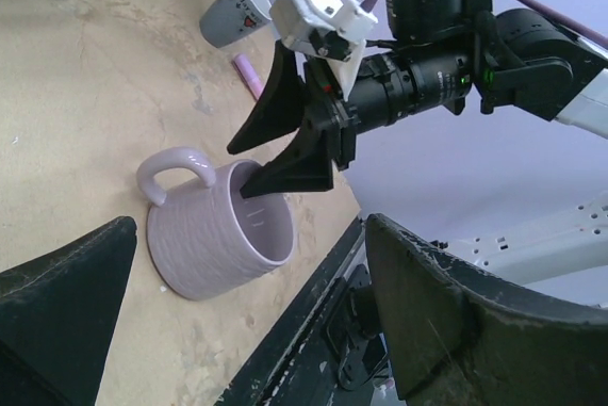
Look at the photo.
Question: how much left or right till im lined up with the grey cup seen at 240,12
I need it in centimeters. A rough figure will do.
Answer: 3 centimeters left.

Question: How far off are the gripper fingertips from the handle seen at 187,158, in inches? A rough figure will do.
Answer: 7 inches.

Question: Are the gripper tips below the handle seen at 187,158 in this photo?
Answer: Yes.

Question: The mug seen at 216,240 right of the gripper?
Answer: No.

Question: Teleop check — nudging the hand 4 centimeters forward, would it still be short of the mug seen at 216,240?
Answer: Yes.

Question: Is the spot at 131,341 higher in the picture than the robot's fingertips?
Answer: No.

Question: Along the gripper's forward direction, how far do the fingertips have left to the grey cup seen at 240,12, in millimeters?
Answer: 407 millimeters.

